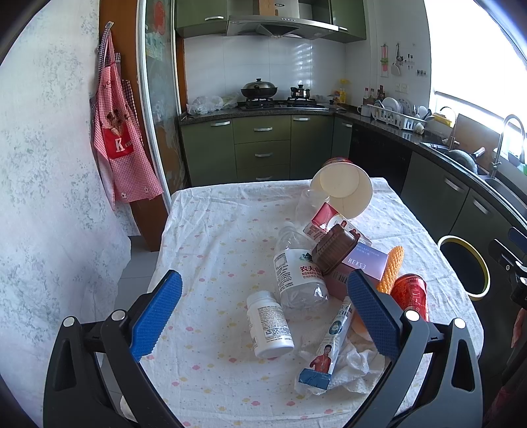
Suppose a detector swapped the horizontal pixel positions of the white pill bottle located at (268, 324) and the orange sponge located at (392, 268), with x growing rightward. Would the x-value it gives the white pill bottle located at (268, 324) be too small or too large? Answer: Too large
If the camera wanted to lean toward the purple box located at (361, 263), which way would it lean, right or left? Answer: Right
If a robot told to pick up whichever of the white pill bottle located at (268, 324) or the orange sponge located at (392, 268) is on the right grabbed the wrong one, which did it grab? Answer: The white pill bottle
